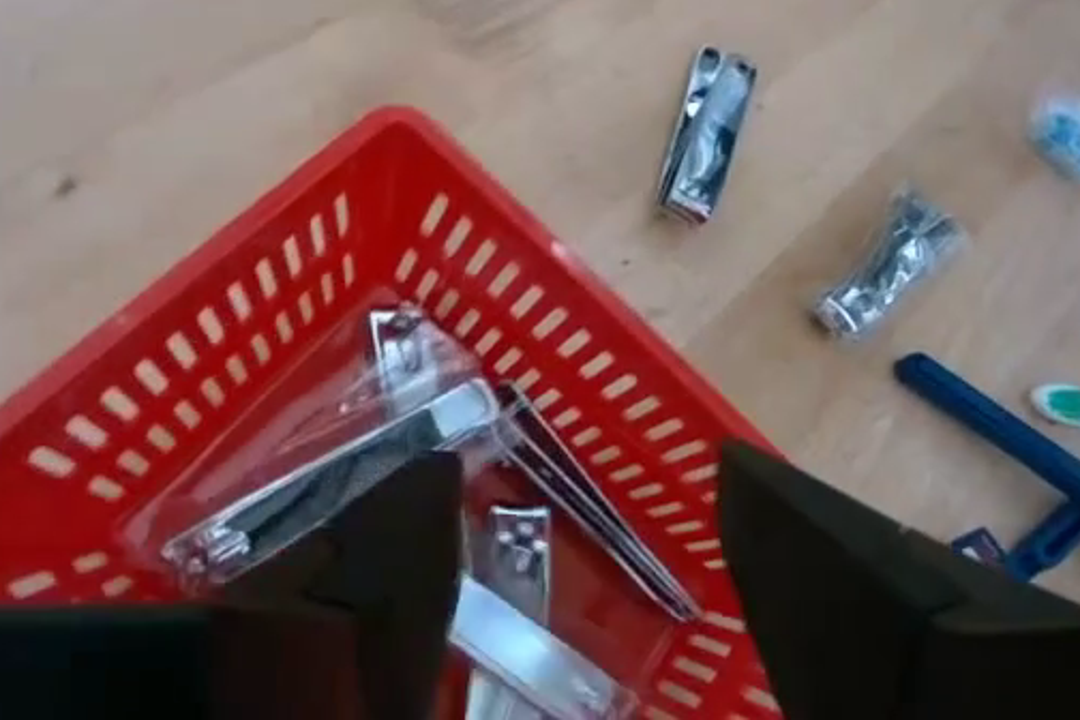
Does the shiny metal nail clipper near (723,76) surpass 4 cm in width? Write 1 for yes and 0 for no. -> 0
Give me the range from the camera to the basket. -> about 15.8 cm
Judging from the image, how far is the basket near (391,217) from the shiny metal nail clipper near (723,76)? -> about 14.6 cm
